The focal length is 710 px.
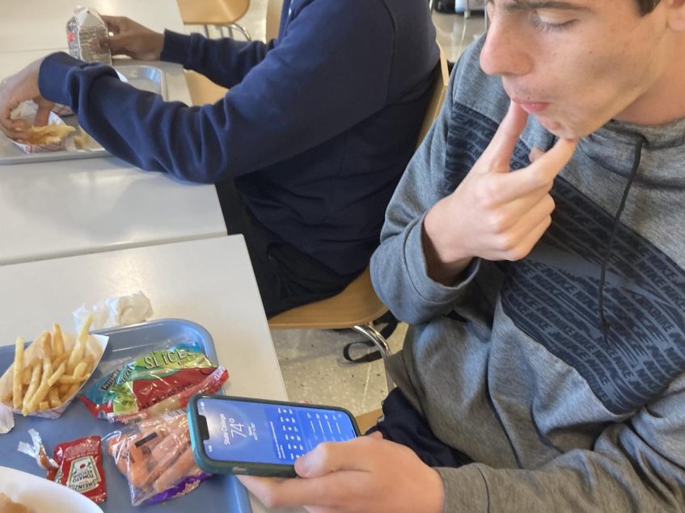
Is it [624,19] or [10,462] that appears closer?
[624,19]

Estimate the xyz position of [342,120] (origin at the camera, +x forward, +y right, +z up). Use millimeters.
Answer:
(1101, 0, 211)

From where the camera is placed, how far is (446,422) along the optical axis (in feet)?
3.00

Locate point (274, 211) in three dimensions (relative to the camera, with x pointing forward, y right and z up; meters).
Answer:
(1.31, -0.12, 0.08)

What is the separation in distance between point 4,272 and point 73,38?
1.94 ft

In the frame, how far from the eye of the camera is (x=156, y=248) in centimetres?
93

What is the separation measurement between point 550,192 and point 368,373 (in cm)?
110

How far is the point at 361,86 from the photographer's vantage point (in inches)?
42.4

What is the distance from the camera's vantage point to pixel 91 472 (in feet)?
2.17

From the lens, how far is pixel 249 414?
2.19 feet

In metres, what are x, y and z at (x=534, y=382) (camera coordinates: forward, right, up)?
(0.84, 0.23, -0.15)

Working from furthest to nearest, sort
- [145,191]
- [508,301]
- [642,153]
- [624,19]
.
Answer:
[145,191] → [508,301] → [642,153] → [624,19]

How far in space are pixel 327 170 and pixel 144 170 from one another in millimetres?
313

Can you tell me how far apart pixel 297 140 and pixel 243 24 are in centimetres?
265

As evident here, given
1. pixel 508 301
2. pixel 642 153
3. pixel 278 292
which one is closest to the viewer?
pixel 642 153

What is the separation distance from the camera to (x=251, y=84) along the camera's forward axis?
1055 mm

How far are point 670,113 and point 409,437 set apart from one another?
0.52 metres

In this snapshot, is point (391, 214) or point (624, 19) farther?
point (391, 214)

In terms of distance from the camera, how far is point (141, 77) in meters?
1.37

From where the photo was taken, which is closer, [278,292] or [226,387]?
[226,387]

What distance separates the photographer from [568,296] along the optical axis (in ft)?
2.57

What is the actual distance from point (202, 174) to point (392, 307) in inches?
13.4

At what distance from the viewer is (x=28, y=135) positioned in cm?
112
